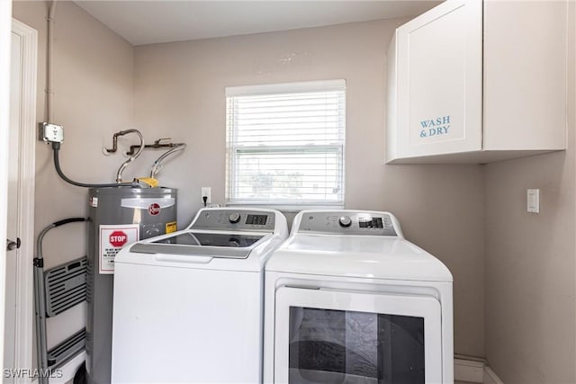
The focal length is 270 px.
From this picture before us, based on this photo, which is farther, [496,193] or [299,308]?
[496,193]

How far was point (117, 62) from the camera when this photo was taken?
2061 millimetres

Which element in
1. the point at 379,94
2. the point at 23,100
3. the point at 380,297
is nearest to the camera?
the point at 380,297

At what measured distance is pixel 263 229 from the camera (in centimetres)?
171

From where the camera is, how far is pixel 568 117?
1071mm

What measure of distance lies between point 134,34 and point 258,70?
100 centimetres

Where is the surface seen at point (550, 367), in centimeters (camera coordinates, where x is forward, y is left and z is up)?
(115, -112, -75)

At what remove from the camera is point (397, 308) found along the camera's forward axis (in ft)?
3.21

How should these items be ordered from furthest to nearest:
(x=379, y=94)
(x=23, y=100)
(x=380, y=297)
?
(x=379, y=94), (x=23, y=100), (x=380, y=297)

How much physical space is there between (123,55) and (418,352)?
106 inches

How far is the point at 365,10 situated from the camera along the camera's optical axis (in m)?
1.77

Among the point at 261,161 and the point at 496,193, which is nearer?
the point at 496,193

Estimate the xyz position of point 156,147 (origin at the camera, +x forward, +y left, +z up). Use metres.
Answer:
(2.13, 1.04, 0.36)

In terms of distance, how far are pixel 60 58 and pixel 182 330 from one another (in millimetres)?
1724

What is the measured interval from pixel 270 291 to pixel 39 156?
1.49 metres

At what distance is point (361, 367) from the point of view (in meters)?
1.07

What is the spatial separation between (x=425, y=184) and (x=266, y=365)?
1.44 m

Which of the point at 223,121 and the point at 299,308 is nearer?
the point at 299,308

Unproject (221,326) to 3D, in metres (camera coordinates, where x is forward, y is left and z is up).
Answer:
(1.10, 0.27, -0.55)

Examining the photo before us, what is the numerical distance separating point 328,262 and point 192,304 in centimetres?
60

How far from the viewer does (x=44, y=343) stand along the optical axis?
1.47 meters

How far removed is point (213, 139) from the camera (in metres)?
2.09

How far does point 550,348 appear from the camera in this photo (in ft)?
3.80
